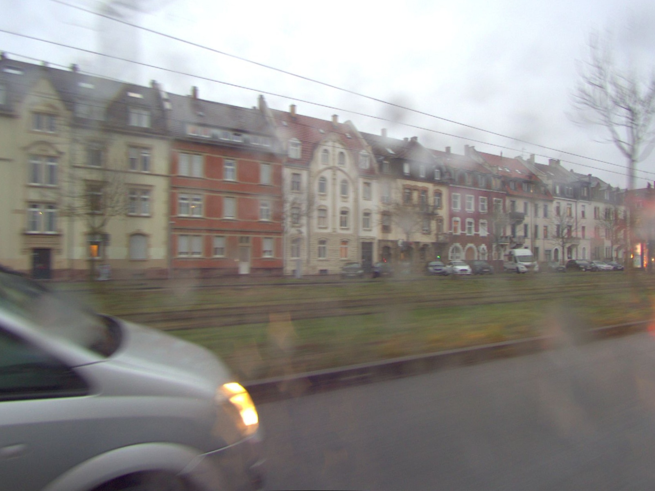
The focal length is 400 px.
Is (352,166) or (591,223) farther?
(591,223)

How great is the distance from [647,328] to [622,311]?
86cm

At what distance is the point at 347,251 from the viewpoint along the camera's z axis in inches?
1766

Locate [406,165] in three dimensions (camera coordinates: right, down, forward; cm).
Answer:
(967, -939, 4993)

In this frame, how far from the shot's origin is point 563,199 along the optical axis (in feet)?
226

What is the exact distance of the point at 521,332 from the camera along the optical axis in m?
6.96

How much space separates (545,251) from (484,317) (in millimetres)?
64097

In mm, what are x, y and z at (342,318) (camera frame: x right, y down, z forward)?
(324, 1497, 8541)

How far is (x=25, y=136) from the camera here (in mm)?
29497

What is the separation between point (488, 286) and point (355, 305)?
9900 millimetres

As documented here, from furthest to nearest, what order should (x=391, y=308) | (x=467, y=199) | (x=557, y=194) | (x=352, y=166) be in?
(x=557, y=194)
(x=467, y=199)
(x=352, y=166)
(x=391, y=308)

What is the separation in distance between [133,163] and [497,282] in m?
33.7

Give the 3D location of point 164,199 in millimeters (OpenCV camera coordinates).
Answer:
(-14200, -3835, 34775)

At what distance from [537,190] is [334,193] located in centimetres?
2158

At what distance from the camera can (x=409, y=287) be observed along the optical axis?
60.9 feet

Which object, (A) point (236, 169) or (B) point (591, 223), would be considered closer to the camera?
(A) point (236, 169)

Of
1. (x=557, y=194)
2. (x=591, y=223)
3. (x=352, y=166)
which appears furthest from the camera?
(x=591, y=223)

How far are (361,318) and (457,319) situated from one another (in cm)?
203

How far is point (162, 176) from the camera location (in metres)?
34.7

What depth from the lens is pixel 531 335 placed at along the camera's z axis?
23.0ft

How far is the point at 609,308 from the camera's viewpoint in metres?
9.93

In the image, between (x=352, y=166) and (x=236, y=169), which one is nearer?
(x=236, y=169)

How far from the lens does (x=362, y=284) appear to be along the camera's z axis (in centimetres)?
1880
